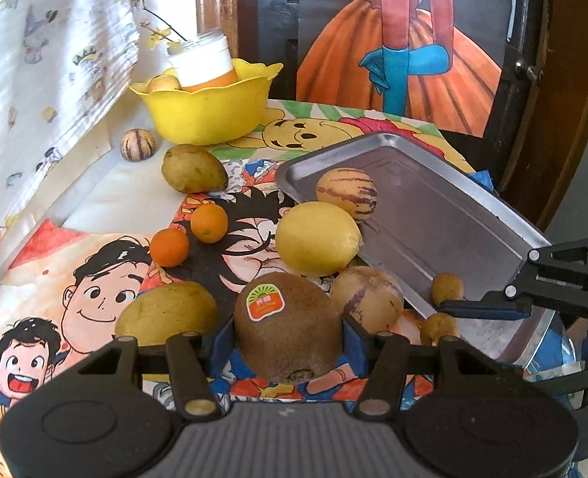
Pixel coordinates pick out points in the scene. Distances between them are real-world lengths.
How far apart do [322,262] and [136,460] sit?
17.3cm

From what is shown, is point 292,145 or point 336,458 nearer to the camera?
point 336,458

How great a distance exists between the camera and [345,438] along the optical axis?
0.152 ft

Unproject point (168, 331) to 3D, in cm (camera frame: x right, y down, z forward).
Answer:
(-6.4, 4.7, 13.6)

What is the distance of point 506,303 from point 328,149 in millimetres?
265

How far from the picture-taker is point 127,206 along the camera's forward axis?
29.2cm

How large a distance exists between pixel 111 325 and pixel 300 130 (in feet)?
1.263

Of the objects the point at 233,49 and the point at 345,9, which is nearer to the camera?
the point at 233,49

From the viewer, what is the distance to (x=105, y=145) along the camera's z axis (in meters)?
0.337

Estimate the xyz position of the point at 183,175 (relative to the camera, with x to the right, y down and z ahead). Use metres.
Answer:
(-0.112, -0.065, 0.281)

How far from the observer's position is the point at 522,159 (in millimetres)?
717

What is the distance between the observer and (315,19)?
57.8 cm

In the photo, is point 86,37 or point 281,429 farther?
point 86,37

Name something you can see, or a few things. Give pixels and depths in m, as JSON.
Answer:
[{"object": "striped melon", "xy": [346, 189], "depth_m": 0.239}, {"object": "lemon", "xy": [318, 237], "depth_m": 0.199}, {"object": "brown kiwi", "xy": [287, 324], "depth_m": 0.127}, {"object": "yellow bowl", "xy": [204, 109], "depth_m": 0.326}, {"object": "tray", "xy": [437, 207], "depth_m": 0.292}, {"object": "small tan fruit", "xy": [447, 287], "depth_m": 0.195}]

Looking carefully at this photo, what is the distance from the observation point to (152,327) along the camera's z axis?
0.134m

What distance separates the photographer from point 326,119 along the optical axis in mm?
480

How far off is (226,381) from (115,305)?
10.9cm

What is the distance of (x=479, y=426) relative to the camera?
42 mm
